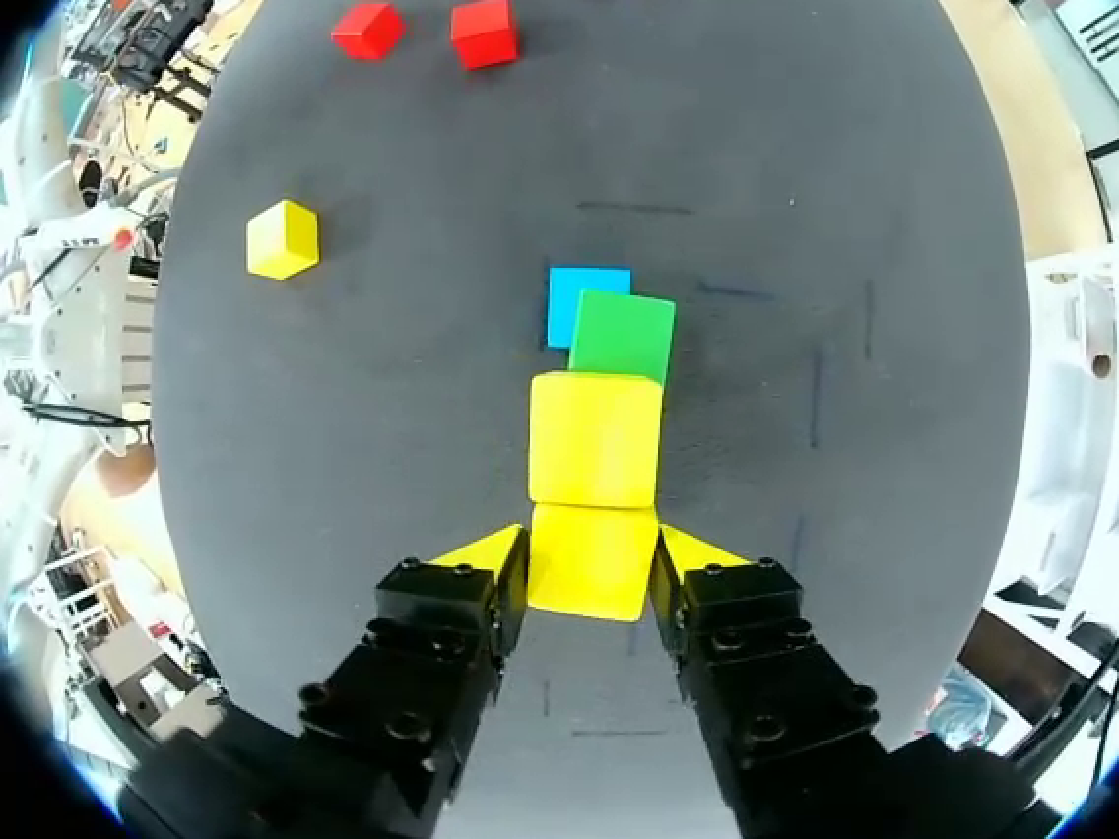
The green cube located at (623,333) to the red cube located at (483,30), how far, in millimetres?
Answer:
The distance is about 175 millimetres.
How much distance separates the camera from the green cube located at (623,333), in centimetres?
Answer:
Close to 12 centimetres.
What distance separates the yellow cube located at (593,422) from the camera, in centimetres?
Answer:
Depth: 9 centimetres.
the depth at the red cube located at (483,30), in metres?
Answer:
Roughly 0.15 metres.
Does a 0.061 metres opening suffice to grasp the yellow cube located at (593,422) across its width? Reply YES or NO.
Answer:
YES.
